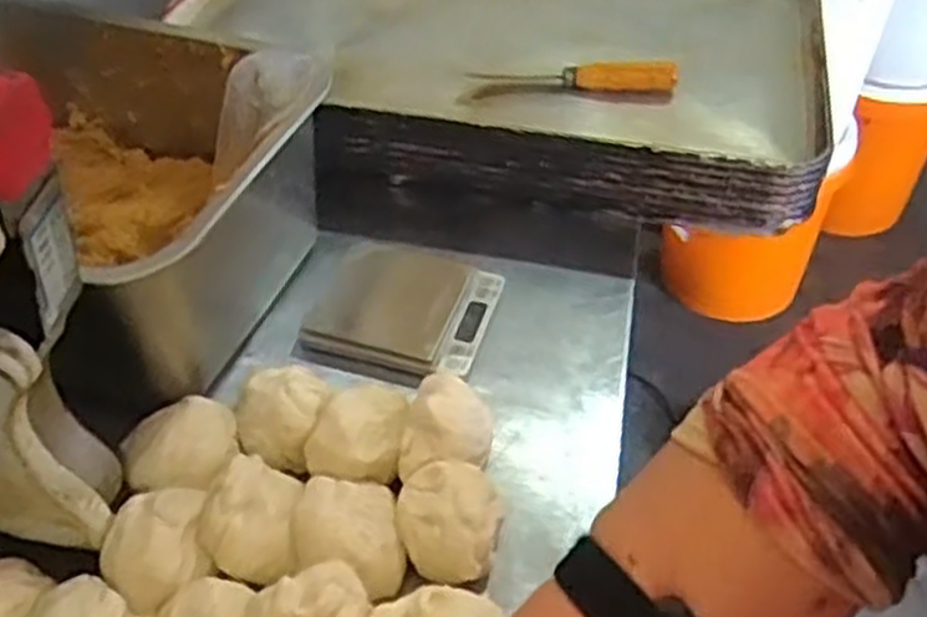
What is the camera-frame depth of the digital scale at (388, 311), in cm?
69.9
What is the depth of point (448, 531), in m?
0.517
